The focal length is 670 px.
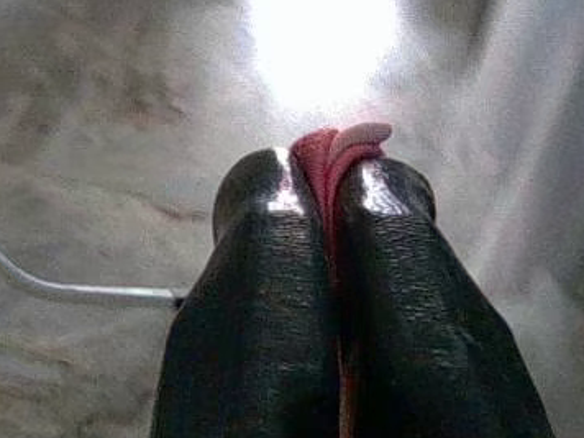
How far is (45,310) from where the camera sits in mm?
918

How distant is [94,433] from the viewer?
0.823 meters

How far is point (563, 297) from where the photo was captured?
36.31 inches

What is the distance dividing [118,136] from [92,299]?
36.5 centimetres

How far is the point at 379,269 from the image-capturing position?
0.068 metres

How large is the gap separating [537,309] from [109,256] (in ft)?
1.970

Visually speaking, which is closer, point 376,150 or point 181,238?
point 376,150

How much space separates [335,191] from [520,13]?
1.910 feet

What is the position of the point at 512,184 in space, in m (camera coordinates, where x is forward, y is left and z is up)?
(0.736, -0.241, 0.038)

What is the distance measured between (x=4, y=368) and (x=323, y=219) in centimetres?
89.2

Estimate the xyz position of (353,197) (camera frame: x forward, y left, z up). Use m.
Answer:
(0.079, -0.007, 0.002)

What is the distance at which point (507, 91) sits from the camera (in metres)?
0.653

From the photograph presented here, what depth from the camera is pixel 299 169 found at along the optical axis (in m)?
0.085

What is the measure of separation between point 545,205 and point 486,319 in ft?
2.472

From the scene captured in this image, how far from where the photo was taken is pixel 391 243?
0.071 m

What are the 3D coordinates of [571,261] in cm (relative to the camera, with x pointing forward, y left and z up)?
(95.9, -39.4, -5.9)

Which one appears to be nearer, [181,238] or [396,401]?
[396,401]

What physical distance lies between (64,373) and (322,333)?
0.875 meters

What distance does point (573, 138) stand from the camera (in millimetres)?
719

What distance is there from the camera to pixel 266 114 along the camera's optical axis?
3.876ft

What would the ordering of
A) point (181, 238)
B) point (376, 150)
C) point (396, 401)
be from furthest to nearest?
point (181, 238) > point (376, 150) > point (396, 401)

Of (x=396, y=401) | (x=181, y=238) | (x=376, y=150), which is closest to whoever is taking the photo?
(x=396, y=401)
